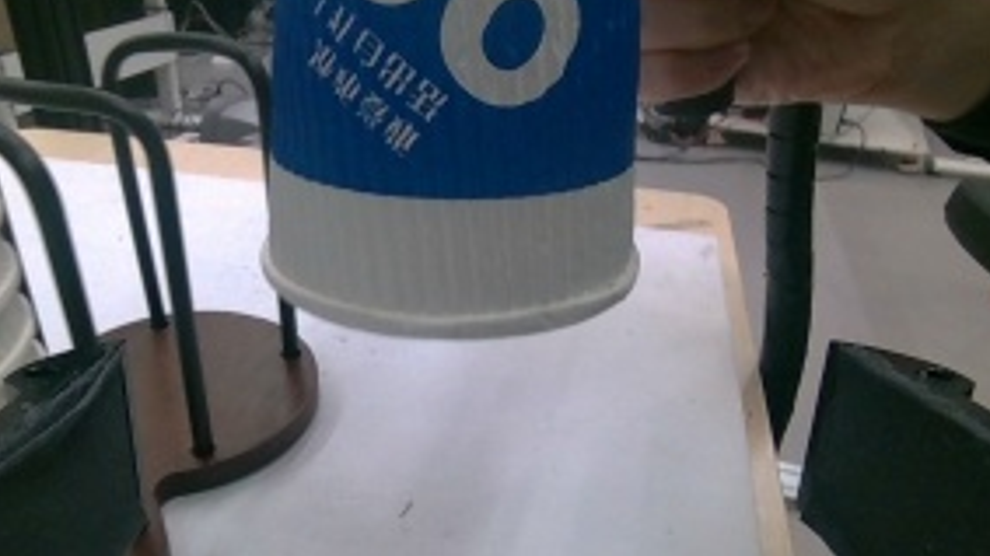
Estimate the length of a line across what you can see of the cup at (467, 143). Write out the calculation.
Physical size ≈ 6.2 cm
Opposite edges: (271, 143), (634, 143)
Size in the image = 634 - 271 = 363 px
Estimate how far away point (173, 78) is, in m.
2.62
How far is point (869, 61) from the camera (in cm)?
22.4
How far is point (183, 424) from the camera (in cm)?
27.2
